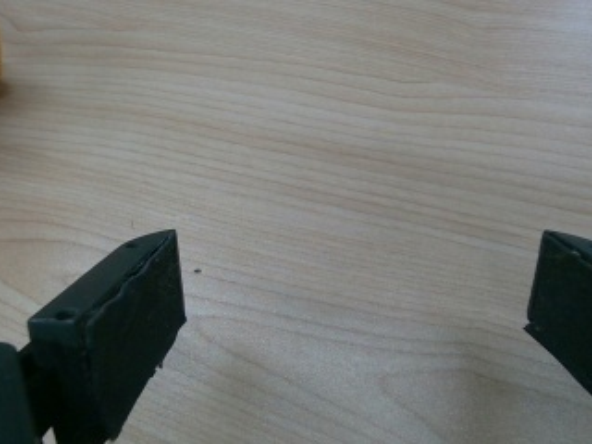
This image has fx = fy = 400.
Of the surface at <574, 311> and the surface at <389, 411>, is the latter farther from the camera?
(A) Yes
(B) No
Answer: (A)
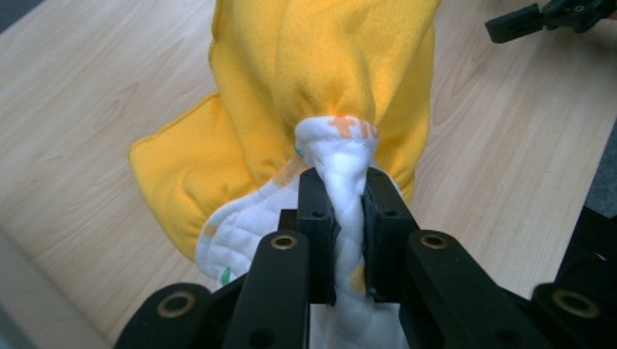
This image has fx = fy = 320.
Of the surface at <563, 195> and the surface at <162, 31>, is the latter farther from the camera?
(A) No
(B) Yes
Answer: (B)
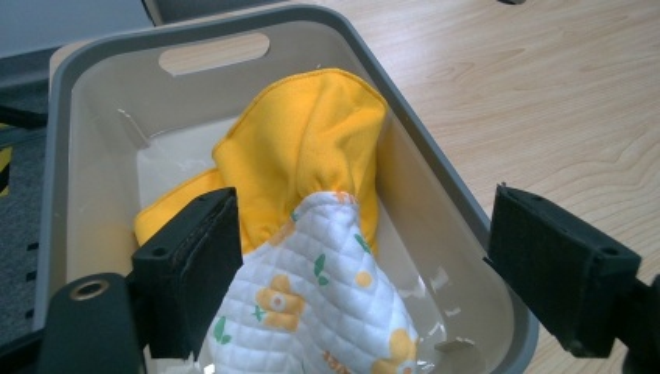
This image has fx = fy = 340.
Of the surface at <129, 38> and the grey bin seen at <436, 164>, is the latter farther from the camera?
(A) No
(B) Yes
Answer: (A)
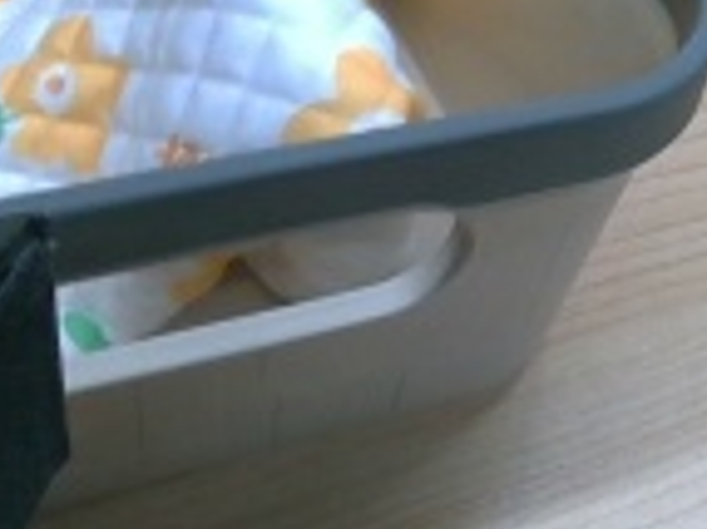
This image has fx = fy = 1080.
Of the grey plastic bin seen at <645, 86> and the surface at <121, 437>, is the latter farther from the camera?
(A) Yes
(B) No
Answer: (A)
